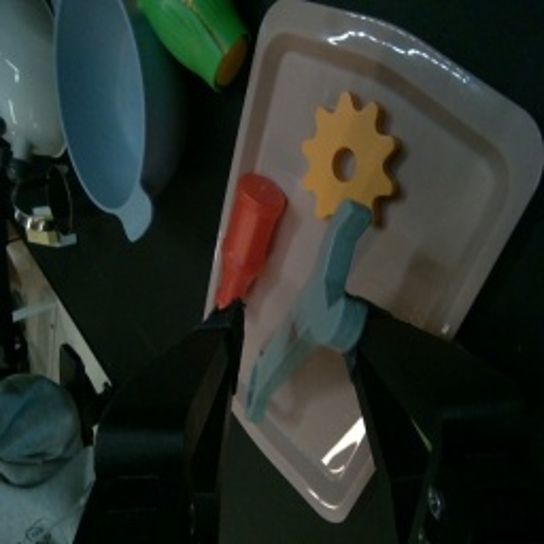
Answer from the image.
depth at the surface at [268, 423]	10.5 inches.
distant one of the surface at [513, 370], the surface at [321, 358]	The surface at [321, 358].
the surface at [268, 423] distance from the surface at [513, 370]	6.7 inches.
